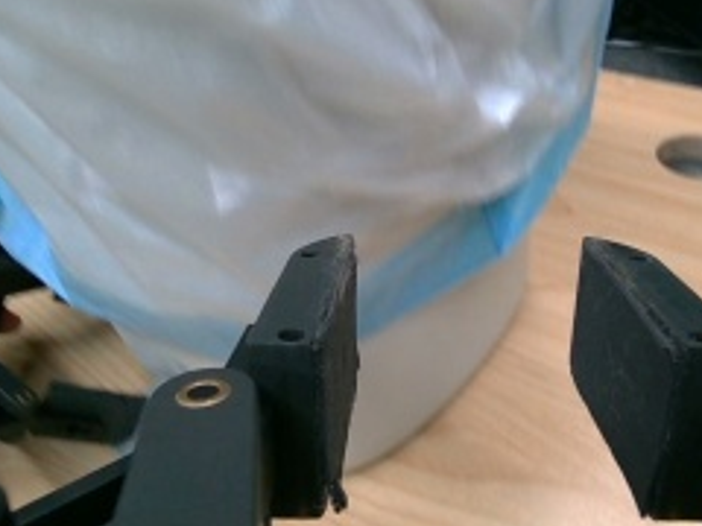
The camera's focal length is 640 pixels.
(1) What's the distance from my viewpoint to point <305, 299>?
A) 54 mm
B) 86 mm
Solution: B
(2) Estimate the camera's range to point <440, 165>.
A) 171 mm
B) 38 mm
C) 80 mm
D) 362 mm
Solution: A
(3) Where along the depth axis is point <457, 86>, counting from the camera?
A) 73 mm
B) 153 mm
Solution: B
(4) Find which of point <212, 422> and point <565, 21> lies farther from the camera.
A) point <565, 21>
B) point <212, 422>
Solution: A
(5) How far into the scene is point <188, 331>, counting from the camera?
A) 191 mm
B) 468 mm
C) 122 mm
D) 299 mm
Solution: A
(6) Could you check if point <182, 287> is closer to the camera than 73 mm?
A) Yes
B) No
Solution: B
